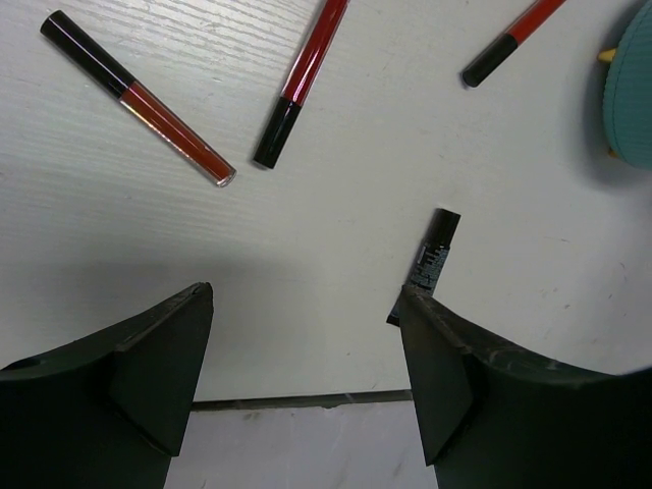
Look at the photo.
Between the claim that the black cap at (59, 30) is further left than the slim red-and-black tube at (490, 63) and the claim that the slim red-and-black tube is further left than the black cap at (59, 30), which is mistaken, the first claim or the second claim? the second claim
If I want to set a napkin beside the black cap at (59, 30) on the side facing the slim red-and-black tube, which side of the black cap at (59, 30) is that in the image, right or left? right
